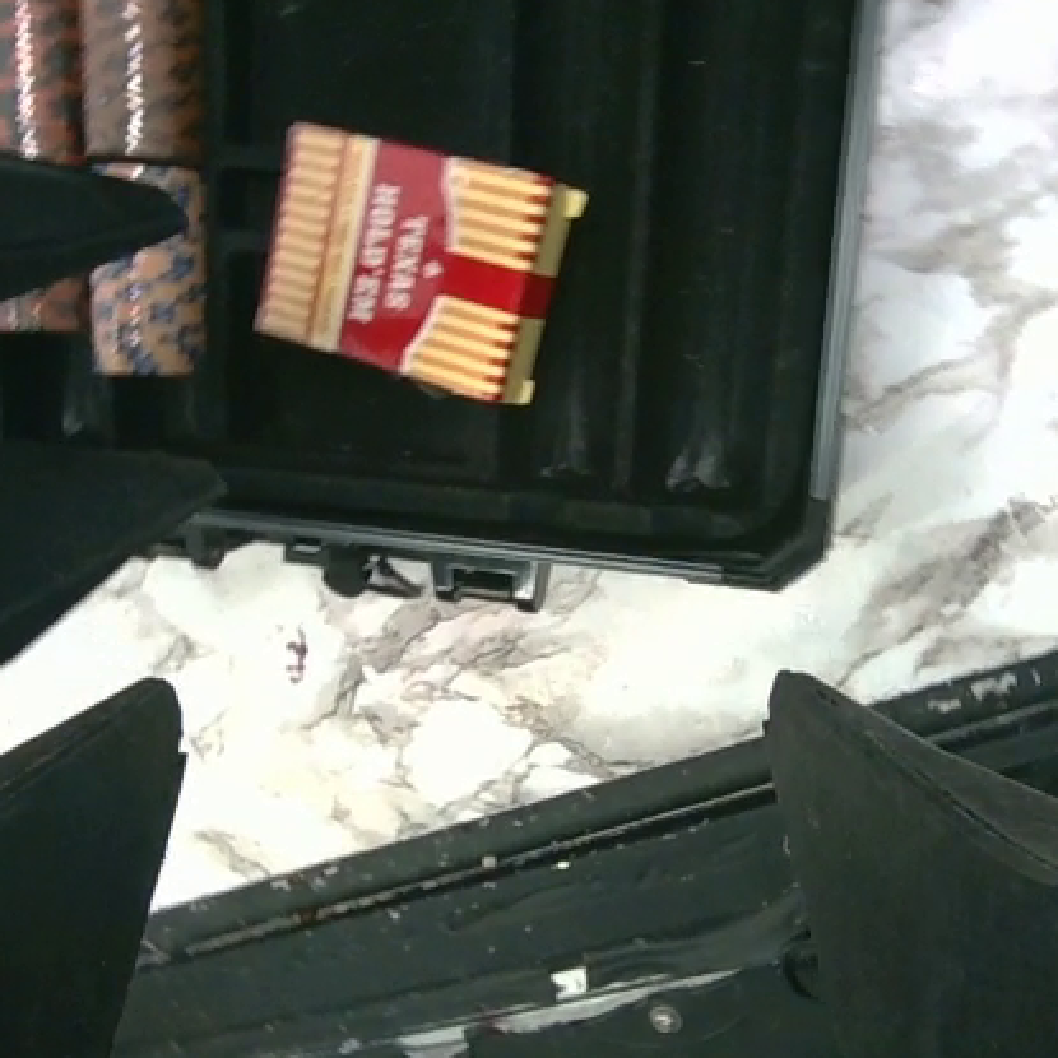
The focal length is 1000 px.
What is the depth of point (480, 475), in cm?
32.4
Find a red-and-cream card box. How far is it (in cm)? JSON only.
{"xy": [416, 258], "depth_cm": 29.8}
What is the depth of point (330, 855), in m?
0.445
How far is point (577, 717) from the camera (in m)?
0.385
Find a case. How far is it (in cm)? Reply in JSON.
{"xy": [694, 90], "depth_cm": 29.2}
